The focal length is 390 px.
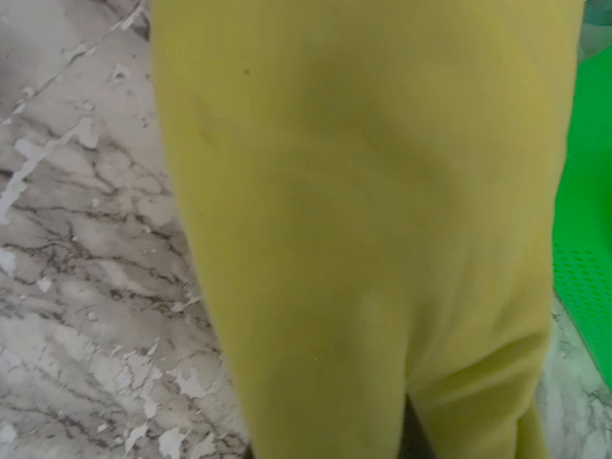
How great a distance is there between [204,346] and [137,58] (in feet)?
0.38

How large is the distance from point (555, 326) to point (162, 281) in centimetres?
33.8

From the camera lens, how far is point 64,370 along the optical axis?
0.15 meters

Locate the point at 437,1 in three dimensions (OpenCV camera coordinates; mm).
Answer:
(37, -59, 102)

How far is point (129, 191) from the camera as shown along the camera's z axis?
0.15 metres

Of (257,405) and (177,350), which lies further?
(177,350)

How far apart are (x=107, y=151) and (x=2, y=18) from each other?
0.05 metres

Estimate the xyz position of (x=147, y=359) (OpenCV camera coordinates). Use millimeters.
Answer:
(-63, 48, 162)

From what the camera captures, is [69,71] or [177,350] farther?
[177,350]

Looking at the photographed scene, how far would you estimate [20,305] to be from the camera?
0.452 feet

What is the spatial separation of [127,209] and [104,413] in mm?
72

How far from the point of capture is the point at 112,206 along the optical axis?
15.1 cm

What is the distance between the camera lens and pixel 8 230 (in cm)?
13.5

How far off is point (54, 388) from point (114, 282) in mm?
38

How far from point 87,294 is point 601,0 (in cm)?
45.2

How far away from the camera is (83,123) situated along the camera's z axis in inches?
5.70

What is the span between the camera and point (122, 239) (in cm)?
15.4

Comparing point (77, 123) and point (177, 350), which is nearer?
point (77, 123)

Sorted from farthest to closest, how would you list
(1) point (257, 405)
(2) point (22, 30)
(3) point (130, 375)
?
(3) point (130, 375) → (2) point (22, 30) → (1) point (257, 405)

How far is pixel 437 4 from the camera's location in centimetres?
10.2

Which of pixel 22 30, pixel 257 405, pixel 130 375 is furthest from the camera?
pixel 130 375

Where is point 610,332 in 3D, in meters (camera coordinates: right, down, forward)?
(0.243, 0.075, 0.301)

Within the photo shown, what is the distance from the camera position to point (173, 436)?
17.0 cm
